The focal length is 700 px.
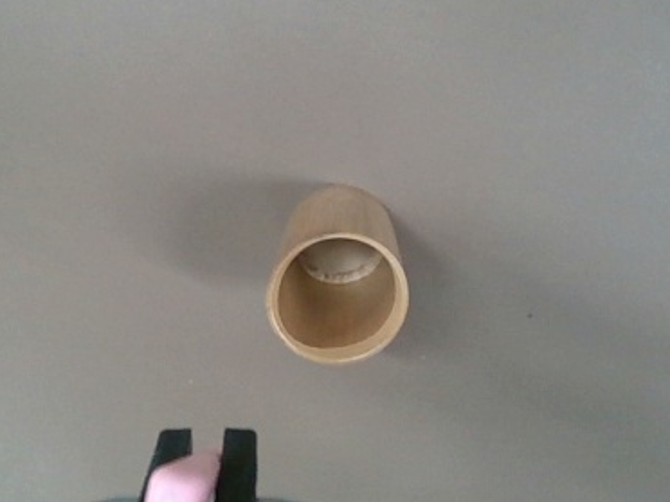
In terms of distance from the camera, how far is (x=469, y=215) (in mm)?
516

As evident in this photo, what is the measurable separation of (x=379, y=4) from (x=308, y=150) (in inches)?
4.37

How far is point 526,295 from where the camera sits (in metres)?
0.535

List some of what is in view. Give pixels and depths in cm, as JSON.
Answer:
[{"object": "chopstick", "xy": [184, 493], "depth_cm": 12.6}, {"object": "tan cup", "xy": [341, 277], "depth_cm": 50.7}]

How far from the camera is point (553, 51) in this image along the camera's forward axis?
0.478 meters

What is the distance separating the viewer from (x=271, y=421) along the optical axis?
0.575m

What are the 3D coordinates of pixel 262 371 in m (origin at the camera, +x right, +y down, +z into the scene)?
(-0.060, 0.096, 0.561)

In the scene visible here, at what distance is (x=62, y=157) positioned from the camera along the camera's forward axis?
50.7 centimetres

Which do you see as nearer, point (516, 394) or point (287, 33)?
point (287, 33)

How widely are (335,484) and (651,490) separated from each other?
0.247 m

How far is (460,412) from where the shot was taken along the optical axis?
568 millimetres

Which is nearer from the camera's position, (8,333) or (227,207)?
(227,207)

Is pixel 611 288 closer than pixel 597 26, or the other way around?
pixel 597 26

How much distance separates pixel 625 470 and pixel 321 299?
291 millimetres

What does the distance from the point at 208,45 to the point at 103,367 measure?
276 millimetres

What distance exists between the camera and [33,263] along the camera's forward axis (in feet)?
1.756

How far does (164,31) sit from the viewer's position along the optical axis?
477mm

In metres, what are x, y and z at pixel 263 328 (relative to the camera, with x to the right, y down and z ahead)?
(-0.057, 0.060, 0.549)
